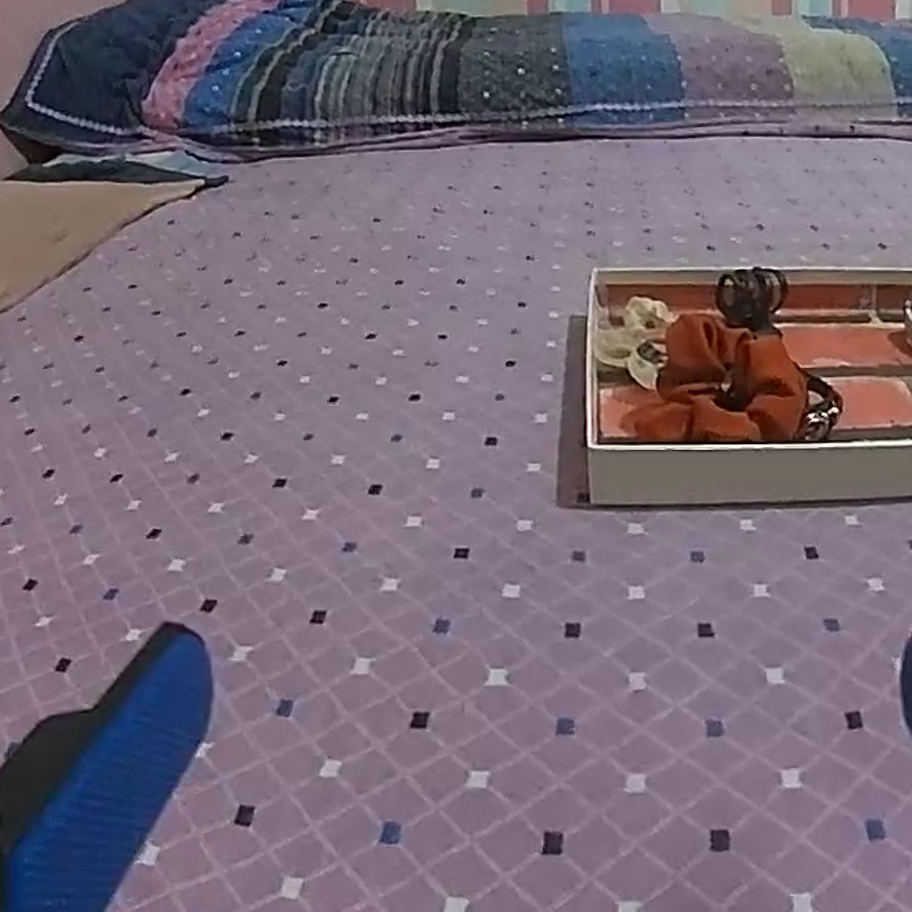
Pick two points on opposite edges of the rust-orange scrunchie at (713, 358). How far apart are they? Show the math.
True size ≈ 7.9 cm
Edge pixels: (660, 376), (805, 378)
Size in the image = sqrt((805 - 660)^2 + (378 - 376)^2) = 145 px
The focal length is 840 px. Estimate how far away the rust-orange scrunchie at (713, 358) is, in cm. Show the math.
Depth = focal length * true size / size in the image = 840 * 7.9 / 145 = 45.8 cm
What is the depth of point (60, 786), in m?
0.069
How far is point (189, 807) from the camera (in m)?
0.252
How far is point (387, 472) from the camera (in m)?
0.450
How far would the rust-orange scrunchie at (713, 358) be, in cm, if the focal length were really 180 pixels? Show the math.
Depth = focal length * true size / size in the image = 180 * 7.9 / 145 = 9.8 cm
